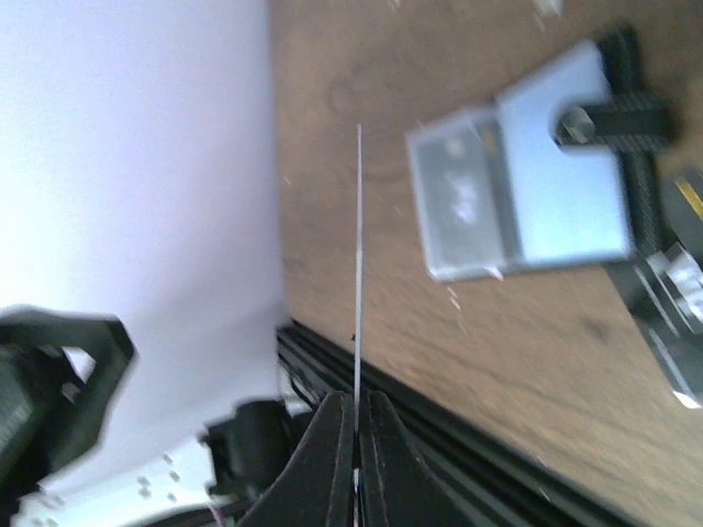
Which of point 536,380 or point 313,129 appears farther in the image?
point 313,129

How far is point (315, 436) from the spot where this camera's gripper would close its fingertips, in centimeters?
2.6

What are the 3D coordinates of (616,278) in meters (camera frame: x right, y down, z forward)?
(0.126, 0.007, 0.200)

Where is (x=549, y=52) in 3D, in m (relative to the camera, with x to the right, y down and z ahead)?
(0.105, -0.110, 0.221)

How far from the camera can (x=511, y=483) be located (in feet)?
0.909

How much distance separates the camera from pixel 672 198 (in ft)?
0.577

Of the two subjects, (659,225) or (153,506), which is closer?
(659,225)

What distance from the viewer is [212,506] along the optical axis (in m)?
0.391

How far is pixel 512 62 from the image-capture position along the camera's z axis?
244mm

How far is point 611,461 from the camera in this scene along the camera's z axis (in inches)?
8.31

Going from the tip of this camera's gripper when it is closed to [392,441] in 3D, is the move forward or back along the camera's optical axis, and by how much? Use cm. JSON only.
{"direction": "back", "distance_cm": 2.6}

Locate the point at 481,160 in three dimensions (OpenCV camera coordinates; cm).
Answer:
(7.7, -5.9, 24.8)

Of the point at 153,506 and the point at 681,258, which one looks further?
the point at 153,506

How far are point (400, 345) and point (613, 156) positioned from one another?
0.790 ft

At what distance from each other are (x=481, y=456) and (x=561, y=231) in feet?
0.577

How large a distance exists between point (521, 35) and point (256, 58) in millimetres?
568

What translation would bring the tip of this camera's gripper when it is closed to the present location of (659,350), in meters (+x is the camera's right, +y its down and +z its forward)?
(0.134, 0.004, 0.090)

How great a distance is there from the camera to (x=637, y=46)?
18.3 cm

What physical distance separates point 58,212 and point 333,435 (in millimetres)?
675

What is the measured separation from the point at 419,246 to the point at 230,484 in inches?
10.82

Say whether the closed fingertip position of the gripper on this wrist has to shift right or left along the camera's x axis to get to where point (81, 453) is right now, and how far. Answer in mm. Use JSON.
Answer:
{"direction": "left", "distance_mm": 102}

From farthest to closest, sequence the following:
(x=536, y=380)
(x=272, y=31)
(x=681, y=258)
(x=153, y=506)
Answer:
(x=272, y=31), (x=153, y=506), (x=536, y=380), (x=681, y=258)

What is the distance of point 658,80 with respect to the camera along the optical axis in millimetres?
177

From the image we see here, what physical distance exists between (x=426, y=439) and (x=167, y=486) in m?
0.245

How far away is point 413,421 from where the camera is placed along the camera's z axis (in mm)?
374

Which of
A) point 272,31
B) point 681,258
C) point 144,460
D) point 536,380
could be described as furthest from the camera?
point 144,460

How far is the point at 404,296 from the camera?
1.208 feet
